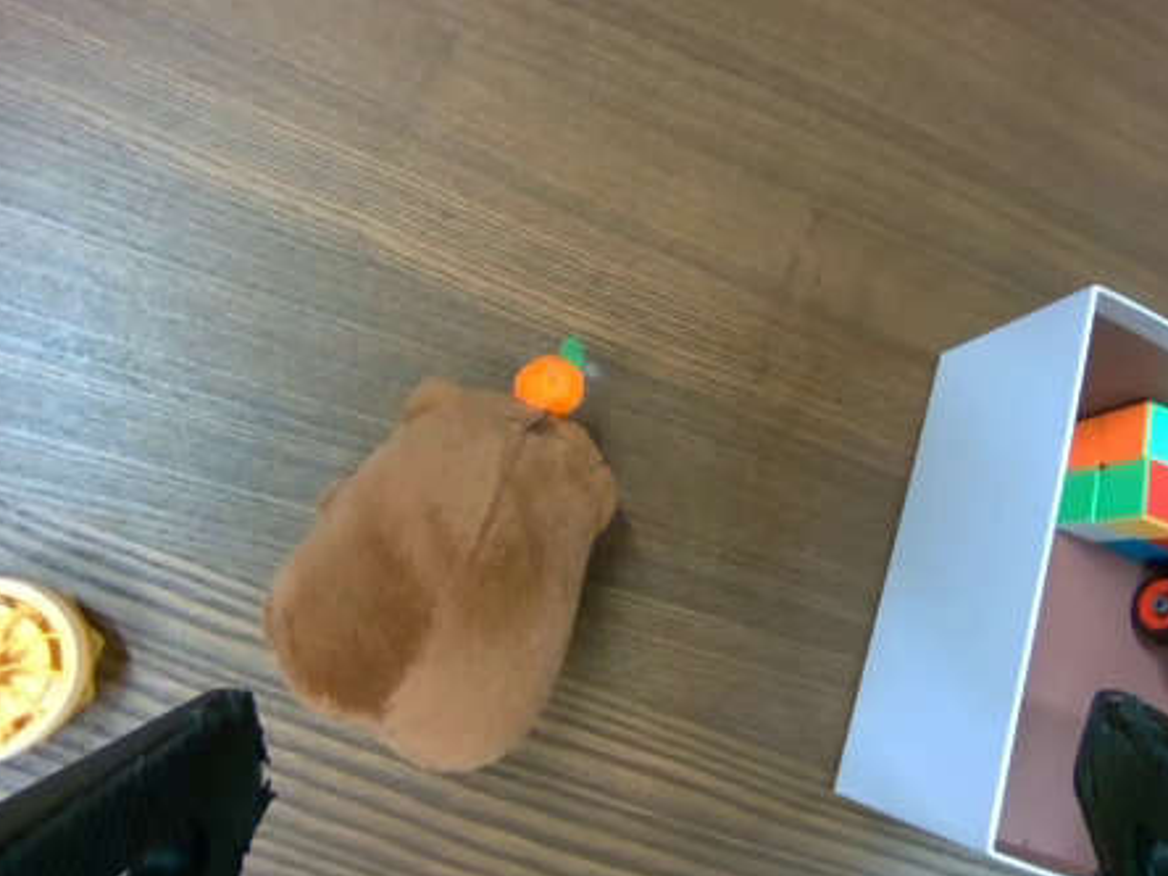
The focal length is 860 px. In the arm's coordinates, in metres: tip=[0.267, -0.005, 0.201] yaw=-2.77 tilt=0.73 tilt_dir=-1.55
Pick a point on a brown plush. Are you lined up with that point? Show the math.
Brown plush: pixel (424, 598)
Where the gripper would land if it went straight down: (511, 667)
Offset right in the image: about -0.024 m
Offset up in the image: about 0.017 m
Image right, in the arm's axes = (cos(yaw), sin(yaw)) = (cos(-2.77), sin(-2.77)) = (-0.932, -0.363)
Image up, in the arm's axes = (-sin(yaw), cos(yaw)) = (0.363, -0.932)
Move = offset right * image right + offset up * image up = -0.024 * (-0.932, -0.363) + 0.017 * (0.363, -0.932) = (0.029, -0.007) m
New position = tip + move = (0.267, -0.005) + (0.029, -0.007) = (0.296, -0.012) m
Distance to move = sqrt(0.029^2 + (-0.007)^2) = 0.030 m
Lined up (within 0.02 m)? 0.030 >= 0.02, so no
